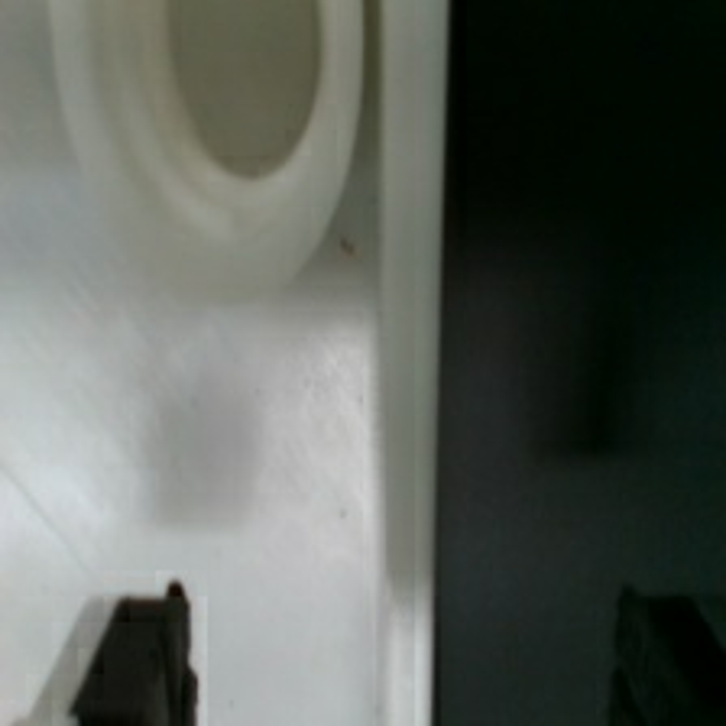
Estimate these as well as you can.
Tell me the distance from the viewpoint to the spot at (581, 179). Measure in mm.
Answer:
86 mm
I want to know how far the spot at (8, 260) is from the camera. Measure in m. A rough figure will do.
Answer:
0.10 m
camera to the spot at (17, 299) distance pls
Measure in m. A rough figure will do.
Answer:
0.11 m
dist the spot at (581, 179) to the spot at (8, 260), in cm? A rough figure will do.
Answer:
11 cm
